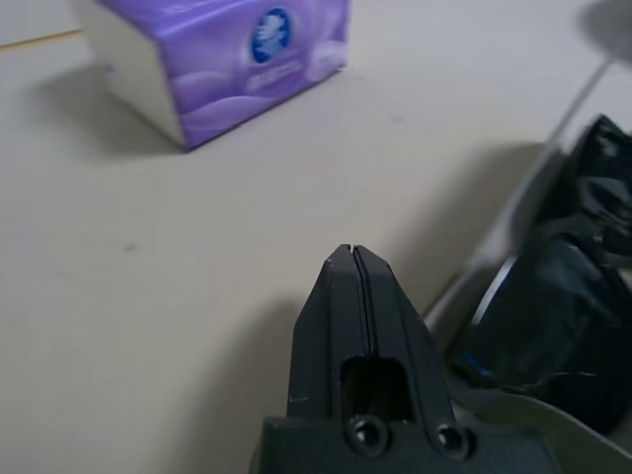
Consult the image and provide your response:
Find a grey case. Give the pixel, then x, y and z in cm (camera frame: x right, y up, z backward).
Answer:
(464, 296), at (5.7, -2.2, -14.9)

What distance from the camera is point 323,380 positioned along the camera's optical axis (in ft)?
0.251

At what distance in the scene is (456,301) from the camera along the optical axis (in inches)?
5.81

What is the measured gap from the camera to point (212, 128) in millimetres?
203

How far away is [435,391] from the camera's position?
2.95 inches

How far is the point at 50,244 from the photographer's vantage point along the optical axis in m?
0.170

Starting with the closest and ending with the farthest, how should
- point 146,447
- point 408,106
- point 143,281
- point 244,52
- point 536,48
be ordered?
point 146,447 < point 143,281 < point 244,52 < point 408,106 < point 536,48

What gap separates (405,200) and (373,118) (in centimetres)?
6.7

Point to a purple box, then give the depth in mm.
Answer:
(237, 64), 190 mm

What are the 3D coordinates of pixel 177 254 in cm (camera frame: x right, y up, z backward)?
(-5.8, -0.6, -16.5)

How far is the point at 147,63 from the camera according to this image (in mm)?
173

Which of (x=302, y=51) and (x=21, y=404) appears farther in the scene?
(x=302, y=51)

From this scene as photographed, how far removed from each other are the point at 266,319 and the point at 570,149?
7.06 inches

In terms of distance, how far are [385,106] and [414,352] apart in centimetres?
18.1

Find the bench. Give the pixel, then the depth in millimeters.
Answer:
(226, 226), 174 millimeters

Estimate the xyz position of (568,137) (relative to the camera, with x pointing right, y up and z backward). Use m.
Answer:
(0.137, 0.055, -0.208)

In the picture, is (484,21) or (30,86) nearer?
(30,86)

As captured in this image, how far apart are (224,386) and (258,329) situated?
2.3 centimetres

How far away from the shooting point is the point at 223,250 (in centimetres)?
16.6

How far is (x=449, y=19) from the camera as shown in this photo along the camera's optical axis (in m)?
0.308
